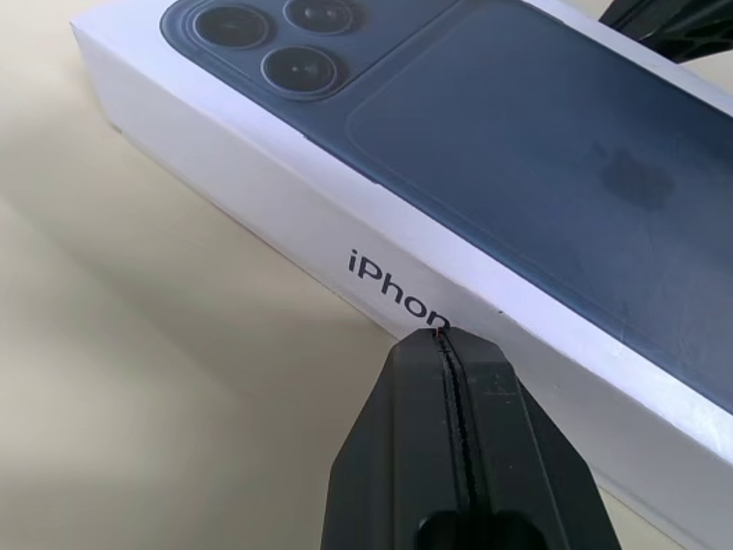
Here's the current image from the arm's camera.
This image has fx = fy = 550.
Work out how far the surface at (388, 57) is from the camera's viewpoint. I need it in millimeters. 113 mm
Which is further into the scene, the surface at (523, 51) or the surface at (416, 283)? The surface at (523, 51)
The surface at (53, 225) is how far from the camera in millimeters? 121 mm
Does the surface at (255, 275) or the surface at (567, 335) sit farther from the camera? The surface at (255, 275)
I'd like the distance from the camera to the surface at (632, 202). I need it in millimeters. 100 mm
